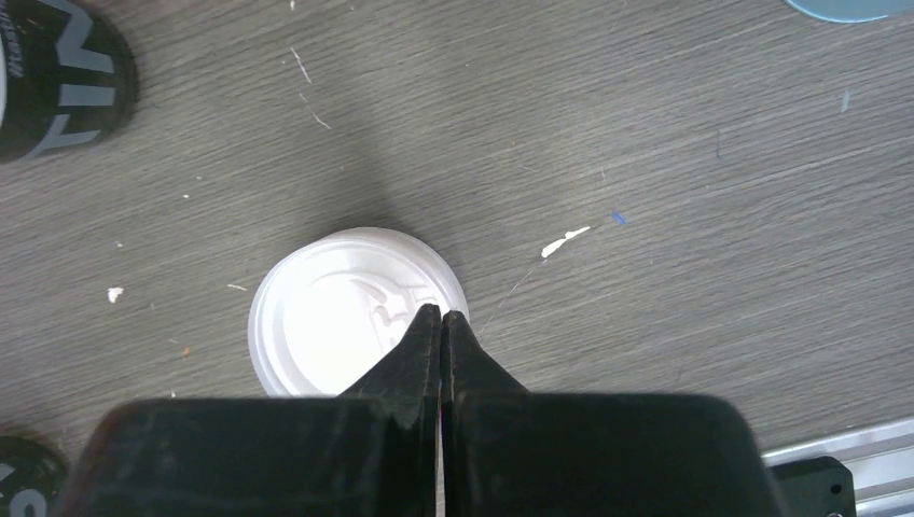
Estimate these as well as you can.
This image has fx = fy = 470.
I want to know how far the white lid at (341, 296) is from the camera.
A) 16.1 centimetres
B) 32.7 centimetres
A

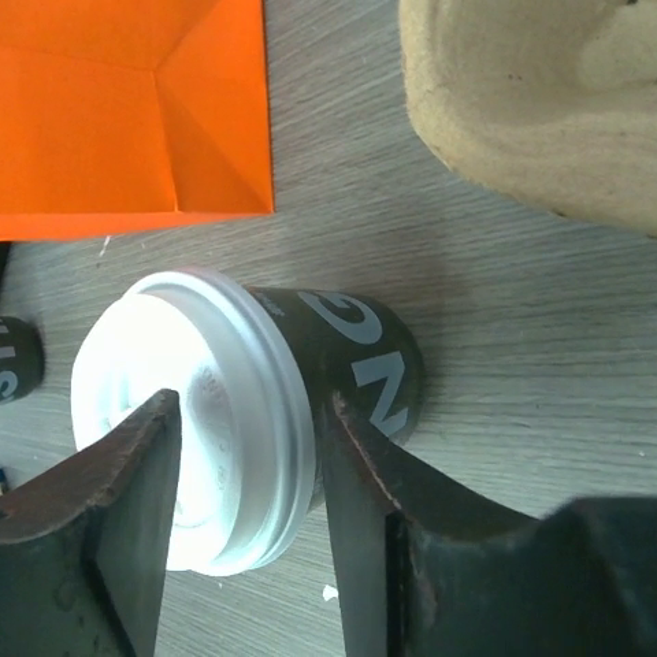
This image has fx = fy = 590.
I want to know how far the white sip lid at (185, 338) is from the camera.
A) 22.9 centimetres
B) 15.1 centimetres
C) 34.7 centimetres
B

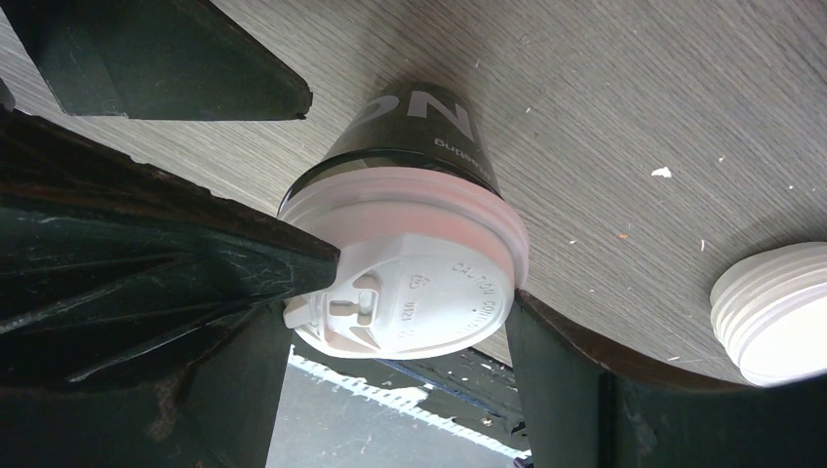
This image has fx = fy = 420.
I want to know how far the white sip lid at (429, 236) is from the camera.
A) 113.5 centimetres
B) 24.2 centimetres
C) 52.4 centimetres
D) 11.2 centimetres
D

